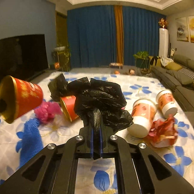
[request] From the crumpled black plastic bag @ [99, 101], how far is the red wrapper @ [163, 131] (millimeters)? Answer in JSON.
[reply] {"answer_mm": 146}
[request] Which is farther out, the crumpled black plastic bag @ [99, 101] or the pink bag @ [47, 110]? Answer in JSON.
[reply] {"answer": "pink bag"}
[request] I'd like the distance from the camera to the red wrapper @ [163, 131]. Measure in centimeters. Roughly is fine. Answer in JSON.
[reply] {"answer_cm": 14}
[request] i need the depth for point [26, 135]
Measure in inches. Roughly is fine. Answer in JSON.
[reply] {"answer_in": 7}
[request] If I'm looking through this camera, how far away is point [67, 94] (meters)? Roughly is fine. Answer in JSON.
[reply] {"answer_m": 0.30}
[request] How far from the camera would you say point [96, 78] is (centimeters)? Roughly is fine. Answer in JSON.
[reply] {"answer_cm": 52}
